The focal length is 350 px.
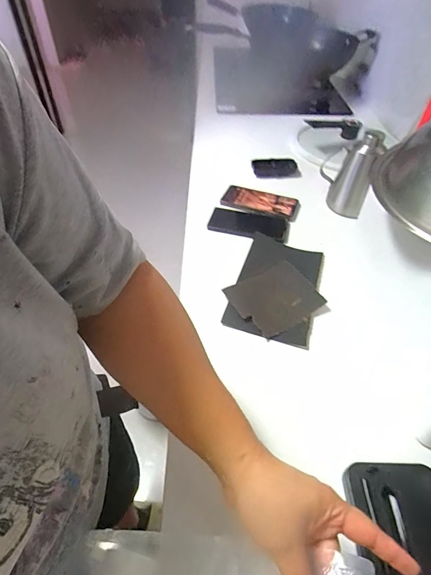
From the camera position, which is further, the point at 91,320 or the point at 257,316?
the point at 257,316

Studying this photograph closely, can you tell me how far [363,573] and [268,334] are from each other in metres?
0.31

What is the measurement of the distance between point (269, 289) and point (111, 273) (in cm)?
35.2

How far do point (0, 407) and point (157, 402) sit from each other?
5.65 inches

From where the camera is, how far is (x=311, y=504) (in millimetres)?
259

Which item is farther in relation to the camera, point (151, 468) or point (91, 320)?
point (151, 468)

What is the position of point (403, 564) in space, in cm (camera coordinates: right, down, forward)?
(13.8, 20.4, 25.6)

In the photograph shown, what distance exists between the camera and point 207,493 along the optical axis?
1.316 feet

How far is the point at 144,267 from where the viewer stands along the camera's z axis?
1.026 ft

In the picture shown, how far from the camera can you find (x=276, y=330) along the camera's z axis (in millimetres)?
527

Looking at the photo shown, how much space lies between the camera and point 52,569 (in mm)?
250

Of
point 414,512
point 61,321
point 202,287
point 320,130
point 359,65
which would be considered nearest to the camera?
point 61,321

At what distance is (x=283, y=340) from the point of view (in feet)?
1.71

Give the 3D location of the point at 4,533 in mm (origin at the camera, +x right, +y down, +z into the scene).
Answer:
(-107, 124, 175)

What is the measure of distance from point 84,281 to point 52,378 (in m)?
0.08

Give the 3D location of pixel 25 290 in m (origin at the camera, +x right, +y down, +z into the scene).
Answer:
(-0.105, 0.001, 0.192)

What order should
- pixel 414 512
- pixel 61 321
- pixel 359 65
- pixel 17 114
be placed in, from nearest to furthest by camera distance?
pixel 17 114
pixel 61 321
pixel 414 512
pixel 359 65

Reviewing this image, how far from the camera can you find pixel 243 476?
0.27 meters

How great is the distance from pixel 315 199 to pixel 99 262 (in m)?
0.65

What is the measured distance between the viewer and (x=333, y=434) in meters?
0.54

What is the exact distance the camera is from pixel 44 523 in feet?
0.78

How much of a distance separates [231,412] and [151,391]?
6.9cm

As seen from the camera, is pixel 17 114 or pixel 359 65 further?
pixel 359 65
